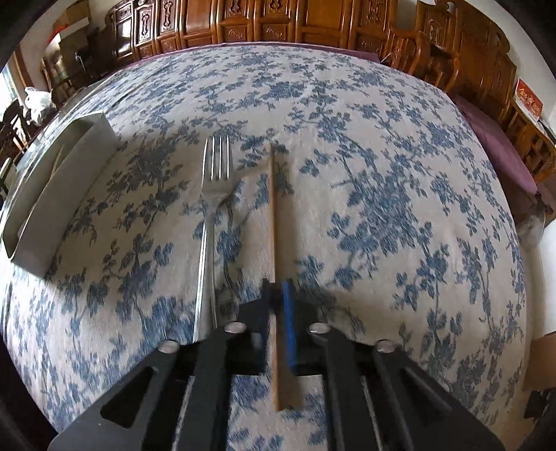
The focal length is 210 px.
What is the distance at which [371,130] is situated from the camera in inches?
8.07

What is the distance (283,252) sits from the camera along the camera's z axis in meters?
0.14

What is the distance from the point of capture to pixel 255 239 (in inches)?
5.74

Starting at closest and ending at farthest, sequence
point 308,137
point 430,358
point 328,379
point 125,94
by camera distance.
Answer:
point 328,379, point 430,358, point 308,137, point 125,94

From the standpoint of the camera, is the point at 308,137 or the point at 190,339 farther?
the point at 308,137

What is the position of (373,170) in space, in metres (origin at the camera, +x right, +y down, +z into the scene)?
(0.089, -0.059, 0.176)

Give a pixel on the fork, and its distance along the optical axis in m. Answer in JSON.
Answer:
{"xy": [212, 207], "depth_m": 0.157}

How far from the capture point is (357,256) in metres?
0.14

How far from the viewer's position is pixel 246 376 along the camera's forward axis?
10.5 cm

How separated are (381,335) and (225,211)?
0.458 feet

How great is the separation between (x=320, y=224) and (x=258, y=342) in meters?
0.10

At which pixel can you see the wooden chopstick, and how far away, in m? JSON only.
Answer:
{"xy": [273, 207], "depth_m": 0.157}

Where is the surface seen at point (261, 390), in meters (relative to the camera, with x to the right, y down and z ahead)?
(-0.009, 0.092, 0.101)

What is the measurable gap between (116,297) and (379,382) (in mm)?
172

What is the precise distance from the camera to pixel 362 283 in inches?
5.15

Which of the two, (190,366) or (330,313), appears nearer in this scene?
(190,366)

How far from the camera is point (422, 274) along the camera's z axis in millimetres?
132

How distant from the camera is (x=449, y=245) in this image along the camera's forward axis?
14.2 cm

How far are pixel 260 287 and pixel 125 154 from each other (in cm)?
22.5
